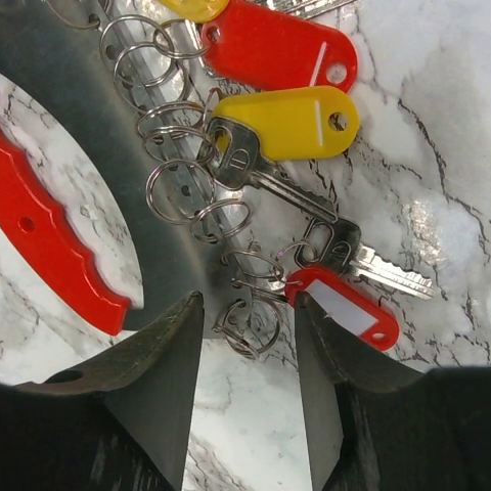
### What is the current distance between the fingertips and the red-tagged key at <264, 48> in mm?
approximately 85 mm

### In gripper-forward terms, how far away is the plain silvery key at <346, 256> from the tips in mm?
approximately 11 mm

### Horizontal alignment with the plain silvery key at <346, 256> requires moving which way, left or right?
right

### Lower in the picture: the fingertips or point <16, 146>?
the fingertips

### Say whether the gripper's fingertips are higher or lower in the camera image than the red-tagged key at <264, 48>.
lower

